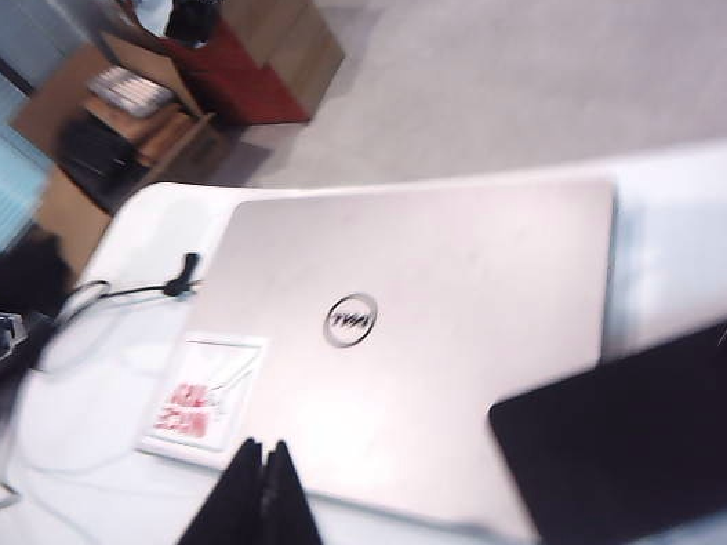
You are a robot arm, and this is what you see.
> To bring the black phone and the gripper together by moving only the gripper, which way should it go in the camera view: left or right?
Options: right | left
right
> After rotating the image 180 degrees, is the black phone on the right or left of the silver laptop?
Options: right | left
left
